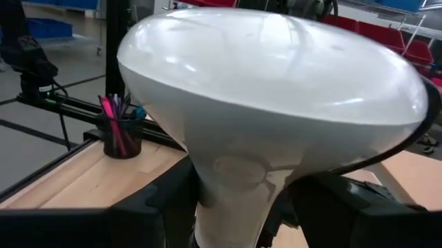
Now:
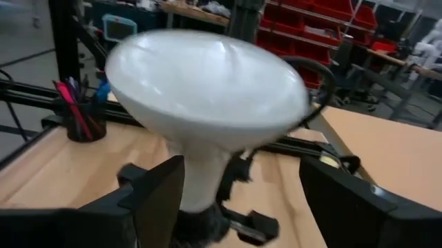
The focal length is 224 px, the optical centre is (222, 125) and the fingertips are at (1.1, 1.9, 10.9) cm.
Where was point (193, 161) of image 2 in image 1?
[229, 189]
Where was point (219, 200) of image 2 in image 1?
[258, 246]
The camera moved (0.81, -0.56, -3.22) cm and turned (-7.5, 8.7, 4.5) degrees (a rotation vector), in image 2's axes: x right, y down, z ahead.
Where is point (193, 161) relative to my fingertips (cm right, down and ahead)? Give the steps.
In image 1: (229, 189)
Lens distortion: small
Corrected for the turn = (229, 189) rotated by (7.5, -8.7, -4.5) degrees = (199, 159)
Parallax in x = 199 - 193 = 6 px, too small to triangulate
Depth by eye ≈ 12.0 cm
Right of the camera = (x - centre x) · depth / focal length = (193 - 222) · 12.0 / 224 = -1.6 cm
Down from the camera = (y - centre y) · depth / focal length = (161 - 125) · 12.0 / 224 = 1.9 cm
From the fingertips = (right, down, depth) - fingertips = (-1.6, 1.9, 12.0) - (1.1, 1.9, 10.9) = (-2.7, 0.0, 1.1) cm
Would closing now pinch that exact spot? maybe
